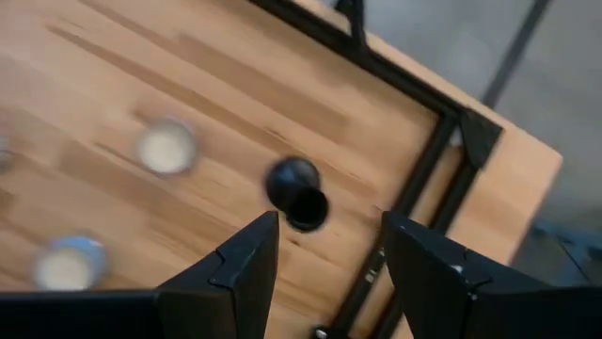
<question>How far does the arm still need to advance before the fingertips are even with the black frame rail @ (x=413, y=179)? Roughly is fine.</question>
<answer>265 millimeters more.</answer>
<question>The black frame rail @ (x=413, y=179) left of the gripper? Yes or no?</question>
<answer>No</answer>
